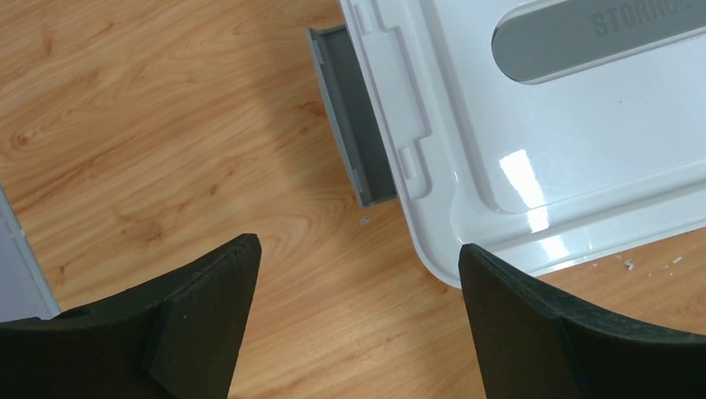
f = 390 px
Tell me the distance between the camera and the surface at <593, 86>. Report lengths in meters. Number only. 0.179
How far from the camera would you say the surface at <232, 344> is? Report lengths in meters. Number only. 0.121
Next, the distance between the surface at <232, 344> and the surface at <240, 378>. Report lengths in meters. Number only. 0.266
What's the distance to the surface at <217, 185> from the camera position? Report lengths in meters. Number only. 0.347
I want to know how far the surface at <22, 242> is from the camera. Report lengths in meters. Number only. 0.358
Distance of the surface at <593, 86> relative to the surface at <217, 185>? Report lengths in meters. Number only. 0.290
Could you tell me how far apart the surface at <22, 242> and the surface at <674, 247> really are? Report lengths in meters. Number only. 0.582
